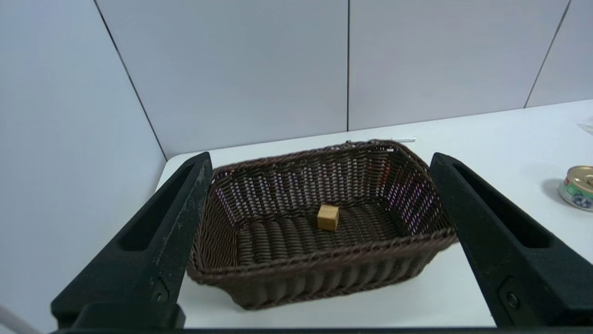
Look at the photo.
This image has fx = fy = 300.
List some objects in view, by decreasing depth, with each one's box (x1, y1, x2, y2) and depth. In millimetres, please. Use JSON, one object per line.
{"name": "brown wicker basket", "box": [188, 141, 457, 309], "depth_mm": 446}
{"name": "tin can", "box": [559, 166, 593, 212], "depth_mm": 418}
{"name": "small wooden cube", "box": [317, 205, 339, 231], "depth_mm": 417}

